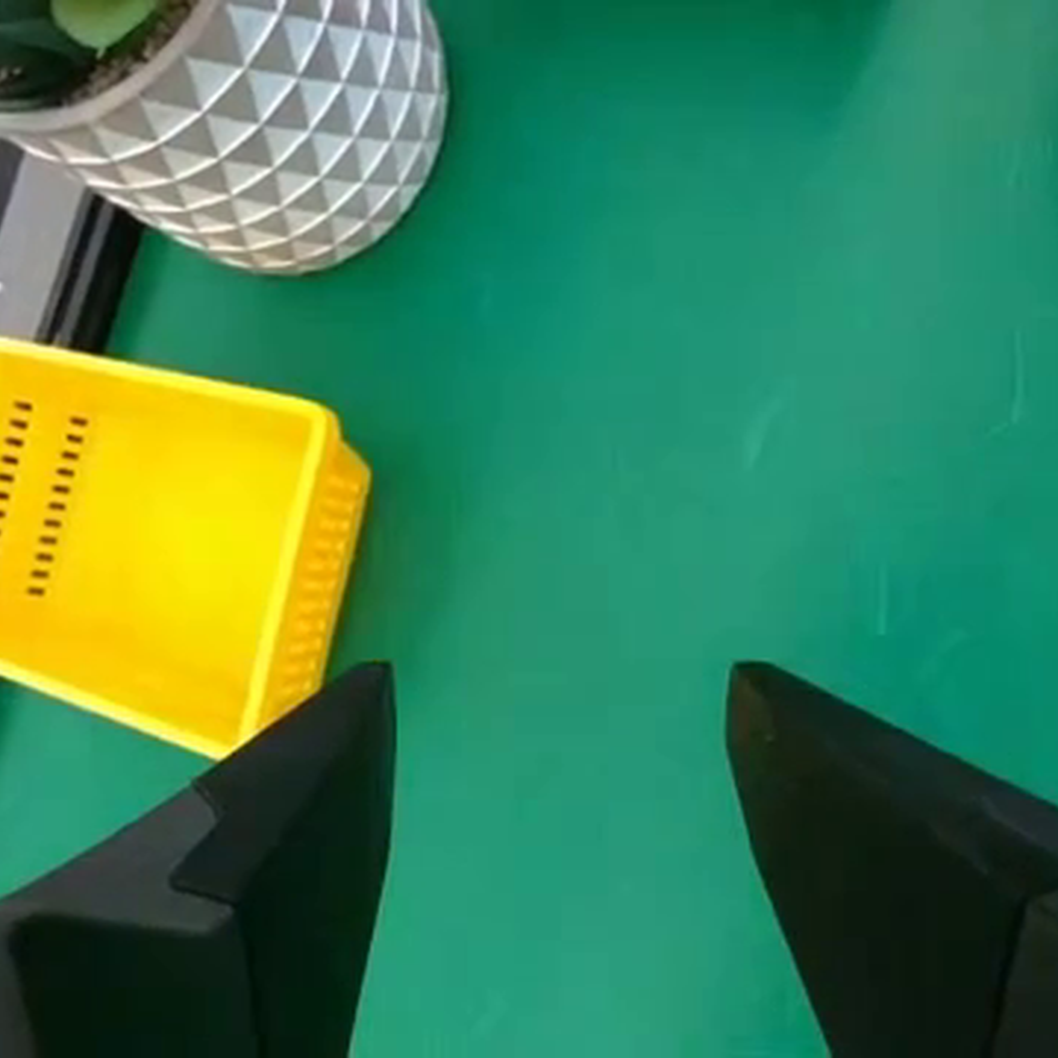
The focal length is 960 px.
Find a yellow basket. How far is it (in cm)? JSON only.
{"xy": [145, 524], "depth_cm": 37.7}
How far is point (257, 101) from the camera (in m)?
0.27
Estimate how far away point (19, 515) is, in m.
0.37
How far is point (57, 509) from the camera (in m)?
0.39
